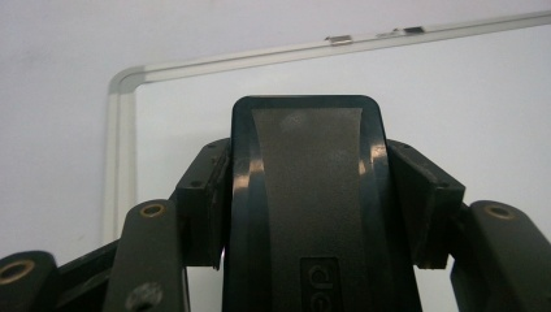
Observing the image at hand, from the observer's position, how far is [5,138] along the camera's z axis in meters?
0.188

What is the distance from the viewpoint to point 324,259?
7.0 centimetres

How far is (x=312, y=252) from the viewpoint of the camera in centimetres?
7.1

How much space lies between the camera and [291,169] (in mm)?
81

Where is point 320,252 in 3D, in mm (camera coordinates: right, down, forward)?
(11, 24, 71)

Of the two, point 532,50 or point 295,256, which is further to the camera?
point 532,50

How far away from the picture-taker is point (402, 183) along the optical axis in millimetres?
79

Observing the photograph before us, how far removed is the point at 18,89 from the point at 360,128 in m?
0.255

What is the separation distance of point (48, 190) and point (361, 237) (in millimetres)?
187

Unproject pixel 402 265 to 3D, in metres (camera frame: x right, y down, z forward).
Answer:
(0.032, 0.028, 0.070)

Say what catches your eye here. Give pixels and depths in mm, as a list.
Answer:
- black whiteboard eraser [304,195]: 78 mm

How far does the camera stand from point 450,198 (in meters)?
0.066

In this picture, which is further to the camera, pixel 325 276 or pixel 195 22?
pixel 195 22

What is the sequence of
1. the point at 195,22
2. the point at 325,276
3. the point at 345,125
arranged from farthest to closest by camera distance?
the point at 195,22 → the point at 345,125 → the point at 325,276

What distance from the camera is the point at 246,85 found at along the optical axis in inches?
8.30

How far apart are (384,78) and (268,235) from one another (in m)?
0.190

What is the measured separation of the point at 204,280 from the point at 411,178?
0.375ft

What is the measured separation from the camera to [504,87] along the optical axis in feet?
0.728
